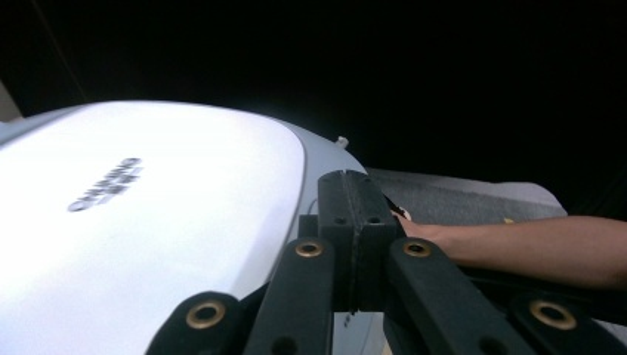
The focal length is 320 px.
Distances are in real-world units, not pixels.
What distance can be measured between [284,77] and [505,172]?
88.1 cm

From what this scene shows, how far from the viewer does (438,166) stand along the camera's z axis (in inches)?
47.64

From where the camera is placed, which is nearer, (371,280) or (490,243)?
(371,280)

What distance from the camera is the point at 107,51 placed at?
114.0 cm

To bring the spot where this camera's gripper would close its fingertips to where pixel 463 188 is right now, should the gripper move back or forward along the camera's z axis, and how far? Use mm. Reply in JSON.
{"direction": "forward", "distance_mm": 1139}

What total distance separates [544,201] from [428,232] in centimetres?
112.4

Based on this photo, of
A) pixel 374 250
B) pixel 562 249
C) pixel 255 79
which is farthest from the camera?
pixel 255 79

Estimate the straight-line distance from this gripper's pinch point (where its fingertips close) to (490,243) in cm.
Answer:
33.5

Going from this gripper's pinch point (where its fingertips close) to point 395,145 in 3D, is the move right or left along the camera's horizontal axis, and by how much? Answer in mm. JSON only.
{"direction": "right", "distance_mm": 291}

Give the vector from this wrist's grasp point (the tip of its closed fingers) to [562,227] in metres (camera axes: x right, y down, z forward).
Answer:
(0.291, 0.052, 0.270)

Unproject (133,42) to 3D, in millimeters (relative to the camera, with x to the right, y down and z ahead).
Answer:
(-623, -470, 1103)

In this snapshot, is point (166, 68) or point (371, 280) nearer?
point (371, 280)

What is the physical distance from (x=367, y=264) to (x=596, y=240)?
1.409 feet

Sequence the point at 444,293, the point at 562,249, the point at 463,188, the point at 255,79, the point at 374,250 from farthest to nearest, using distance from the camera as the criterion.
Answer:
the point at 463,188, the point at 255,79, the point at 562,249, the point at 374,250, the point at 444,293

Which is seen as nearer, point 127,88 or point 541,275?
point 541,275

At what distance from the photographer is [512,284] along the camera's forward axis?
0.380 m

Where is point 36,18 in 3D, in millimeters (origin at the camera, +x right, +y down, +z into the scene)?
(-940, -540, 1081)

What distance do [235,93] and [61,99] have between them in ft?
2.332

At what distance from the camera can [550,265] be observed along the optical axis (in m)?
0.370

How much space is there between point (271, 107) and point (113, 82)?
0.623 metres

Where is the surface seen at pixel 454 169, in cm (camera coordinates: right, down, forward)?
(53.3, -3.2, 121.2)

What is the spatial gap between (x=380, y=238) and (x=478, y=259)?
354mm

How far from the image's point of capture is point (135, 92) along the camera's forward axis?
123.3 cm

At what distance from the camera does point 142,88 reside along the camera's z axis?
3.977ft

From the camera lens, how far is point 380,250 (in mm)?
83

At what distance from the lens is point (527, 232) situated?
38.0cm

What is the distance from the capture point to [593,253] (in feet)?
1.200
